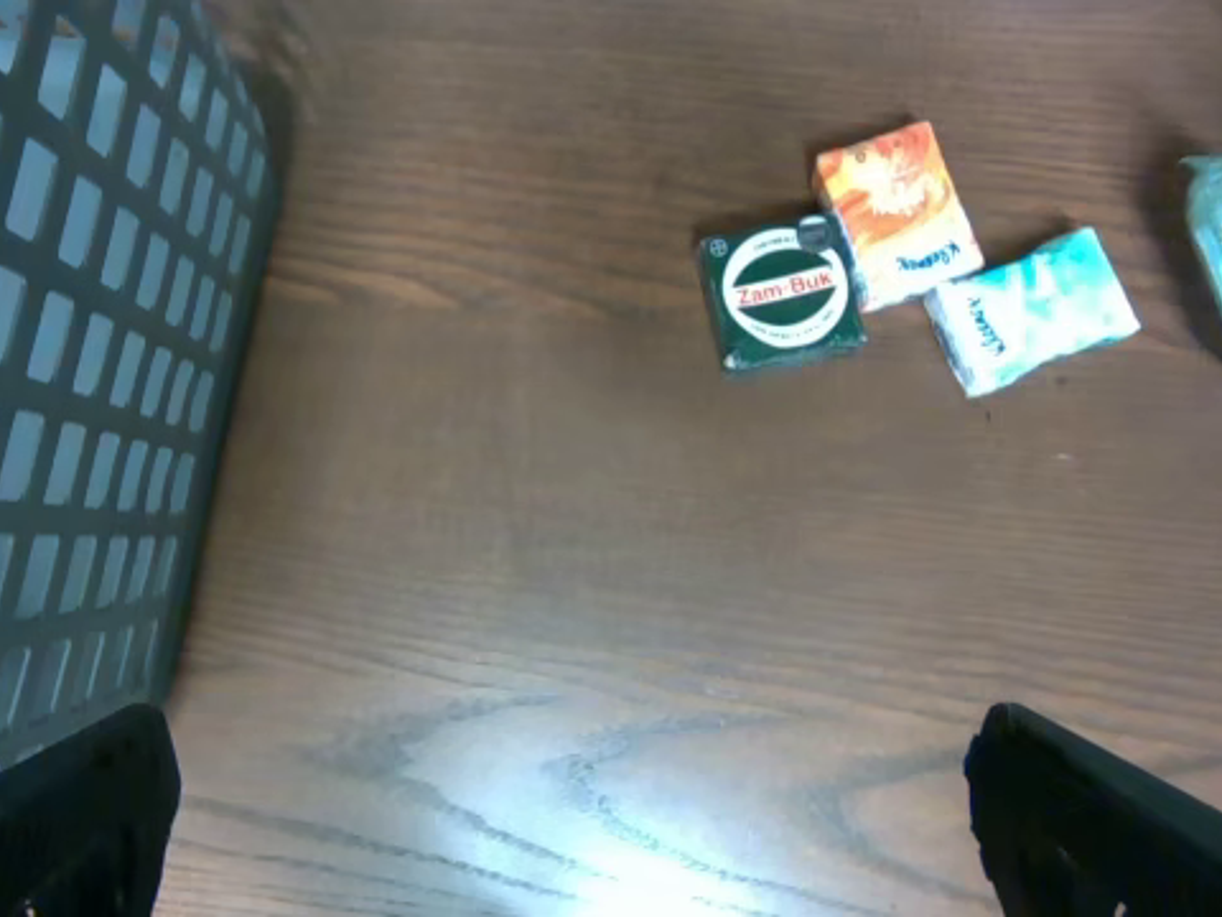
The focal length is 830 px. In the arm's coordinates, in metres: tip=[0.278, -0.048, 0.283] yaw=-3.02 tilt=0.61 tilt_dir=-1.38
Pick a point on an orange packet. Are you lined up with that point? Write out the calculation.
Orange packet: at (882, 177)
Where the gripper would land if lowered straight down: (589, 626)
Error right in the image ~ 0.132 m
Error up in the image ~ 0.203 m
Image right, in the arm's axes = (cos(yaw), sin(yaw)) = (cos(-3.02), sin(-3.02)) = (-0.993, -0.121)
Image up, in the arm's axes = (-sin(yaw), cos(yaw)) = (0.121, -0.993)
Move = error right * image right + error up * image up = 0.132 * (-0.993, -0.121) + 0.203 * (0.121, -0.993) = (-0.107, -0.218) m
Target = tip + move = (0.278, -0.048) + (-0.107, -0.218) = (0.171, -0.266) m
Length of the move = sqrt((-0.107)**2 + (-0.218)**2) = 0.243 m
Lined up (within 0.02 m)? 0.243 >= 0.02, so no
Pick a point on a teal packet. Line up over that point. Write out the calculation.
Teal packet: at (1042, 306)
Where the gripper would land if lowered straight down: (589, 626)
Error right in the image ~ 0.195 m
Error up in the image ~ 0.139 m
Image right, in the arm's axes = (cos(yaw), sin(yaw)) = (cos(-3.02), sin(-3.02)) = (-0.993, -0.121)
Image up, in the arm's axes = (-sin(yaw), cos(yaw)) = (0.121, -0.993)
Move = error right * image right + error up * image up = 0.195 * (-0.993, -0.121) + 0.139 * (0.121, -0.993) = (-0.177, -0.162) m
Target = tip + move = (0.278, -0.048) + (-0.177, -0.162) = (0.101, -0.210) m
Length of the move = sqrt((-0.177)**2 + (-0.162)**2) = 0.240 m
Lined up before moving (within 0.02 m)? 0.240 >= 0.02, so no
